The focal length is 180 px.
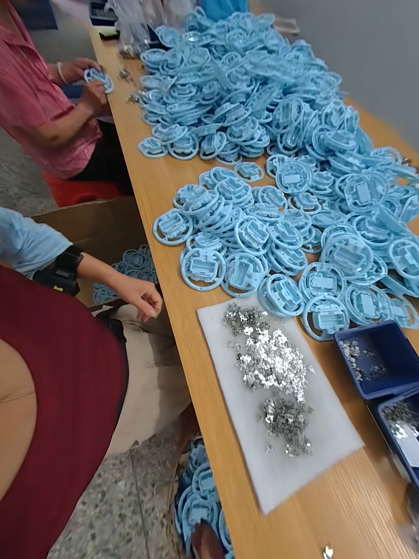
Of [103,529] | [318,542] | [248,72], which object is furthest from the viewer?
[103,529]

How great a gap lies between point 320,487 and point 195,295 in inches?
15.74

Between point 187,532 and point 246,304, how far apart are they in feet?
2.315

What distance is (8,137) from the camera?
1.640 m

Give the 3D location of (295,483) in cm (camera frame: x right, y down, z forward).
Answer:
(14.2, 33.4, 30.3)

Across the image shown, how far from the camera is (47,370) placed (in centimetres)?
19.1

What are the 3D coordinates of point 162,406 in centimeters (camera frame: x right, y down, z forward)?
(-11.1, 30.1, 43.7)

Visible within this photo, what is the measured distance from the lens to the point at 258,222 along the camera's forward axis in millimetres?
453

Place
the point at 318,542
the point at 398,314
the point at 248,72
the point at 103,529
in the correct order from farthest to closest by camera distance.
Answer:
the point at 103,529 → the point at 248,72 → the point at 398,314 → the point at 318,542

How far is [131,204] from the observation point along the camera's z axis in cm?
81.0

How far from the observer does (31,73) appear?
57.1cm

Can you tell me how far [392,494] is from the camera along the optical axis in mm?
316

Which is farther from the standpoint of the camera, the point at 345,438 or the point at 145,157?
the point at 145,157

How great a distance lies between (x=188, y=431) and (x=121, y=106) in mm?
1226

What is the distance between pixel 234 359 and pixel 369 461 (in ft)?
0.968

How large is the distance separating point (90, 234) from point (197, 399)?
90.6 cm

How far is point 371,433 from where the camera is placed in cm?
35.0

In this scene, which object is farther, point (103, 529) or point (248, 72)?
point (103, 529)

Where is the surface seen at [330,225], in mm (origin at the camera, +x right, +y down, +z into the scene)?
(330, -148, 505)

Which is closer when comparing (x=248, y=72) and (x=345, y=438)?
(x=345, y=438)

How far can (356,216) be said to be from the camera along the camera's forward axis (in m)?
0.531

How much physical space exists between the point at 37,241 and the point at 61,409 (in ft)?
0.897

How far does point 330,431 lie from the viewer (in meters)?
0.335
